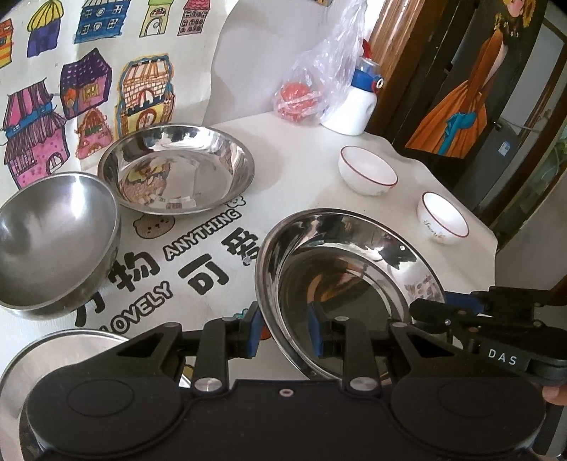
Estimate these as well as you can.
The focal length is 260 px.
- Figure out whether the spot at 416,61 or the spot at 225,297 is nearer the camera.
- Closer: the spot at 225,297
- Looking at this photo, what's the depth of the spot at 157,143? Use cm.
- I'd estimate 28.6 cm.
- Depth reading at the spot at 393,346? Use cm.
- 8.3 cm.
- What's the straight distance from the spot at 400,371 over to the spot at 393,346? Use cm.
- About 1.3 cm apart.
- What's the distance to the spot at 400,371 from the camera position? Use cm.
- Looks like 7.1 cm.
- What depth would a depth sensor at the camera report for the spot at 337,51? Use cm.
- Estimated at 33.3 cm.
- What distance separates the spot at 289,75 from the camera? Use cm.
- The camera is 40.3 cm from the spot at 289,75.
